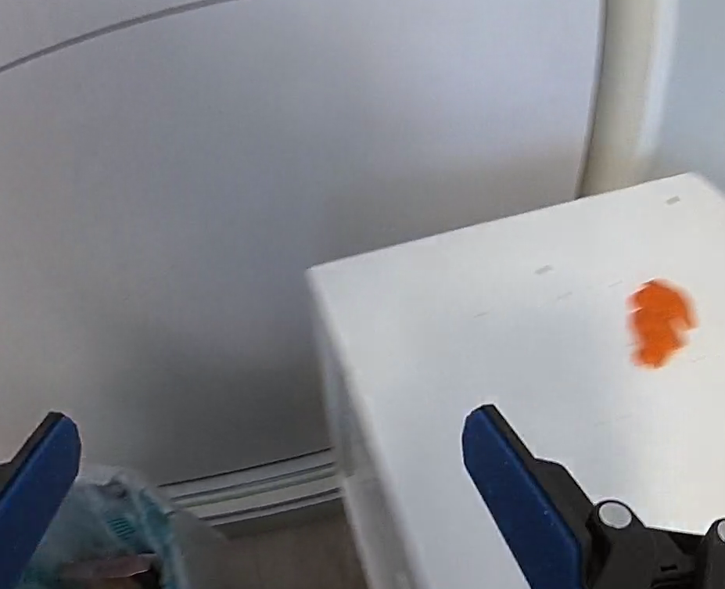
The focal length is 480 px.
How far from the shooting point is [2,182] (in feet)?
0.880

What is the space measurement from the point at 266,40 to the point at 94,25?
4.39 inches

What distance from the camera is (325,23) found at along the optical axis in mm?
280

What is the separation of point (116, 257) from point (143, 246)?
0.084 ft

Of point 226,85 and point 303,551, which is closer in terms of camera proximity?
point 226,85

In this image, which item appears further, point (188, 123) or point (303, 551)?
point (303, 551)

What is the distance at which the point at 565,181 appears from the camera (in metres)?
0.434

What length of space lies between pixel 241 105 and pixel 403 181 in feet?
0.475

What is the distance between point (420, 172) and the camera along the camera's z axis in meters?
0.381

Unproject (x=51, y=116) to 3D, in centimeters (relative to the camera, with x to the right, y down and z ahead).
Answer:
(-20.1, -12.2, 25.4)

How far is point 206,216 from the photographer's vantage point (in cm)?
34.7

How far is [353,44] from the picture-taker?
11.62 inches

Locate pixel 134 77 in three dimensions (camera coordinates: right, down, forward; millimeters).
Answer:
(-141, -141, 261)

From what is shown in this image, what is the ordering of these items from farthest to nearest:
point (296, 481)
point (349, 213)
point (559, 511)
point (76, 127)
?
point (296, 481)
point (349, 213)
point (76, 127)
point (559, 511)

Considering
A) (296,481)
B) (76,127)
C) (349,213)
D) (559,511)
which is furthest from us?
(296,481)

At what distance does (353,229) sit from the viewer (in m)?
0.399

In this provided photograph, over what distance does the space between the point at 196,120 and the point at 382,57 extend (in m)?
0.136

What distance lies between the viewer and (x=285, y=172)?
1.131 feet

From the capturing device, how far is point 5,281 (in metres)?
0.321

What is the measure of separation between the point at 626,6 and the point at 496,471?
38.5 cm

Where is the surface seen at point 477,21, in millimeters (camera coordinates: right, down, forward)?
(93, -197, 306)

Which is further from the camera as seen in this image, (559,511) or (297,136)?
(297,136)

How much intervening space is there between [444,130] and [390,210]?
0.266 feet
